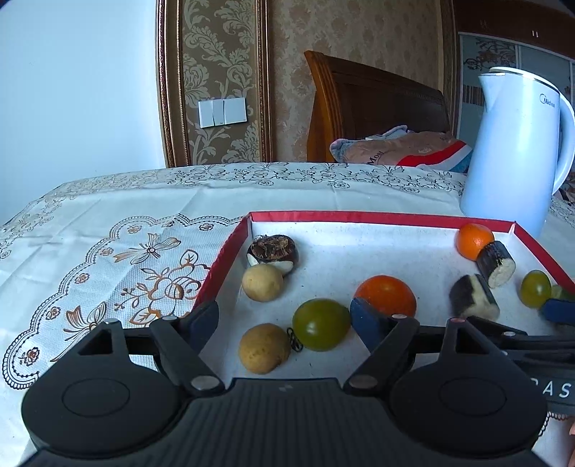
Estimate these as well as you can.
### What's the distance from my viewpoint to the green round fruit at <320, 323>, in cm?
14.7

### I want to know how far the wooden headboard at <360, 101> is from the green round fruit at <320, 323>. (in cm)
127.4

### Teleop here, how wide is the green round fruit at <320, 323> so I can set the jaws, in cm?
3.3

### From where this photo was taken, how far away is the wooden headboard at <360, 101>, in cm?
114.5

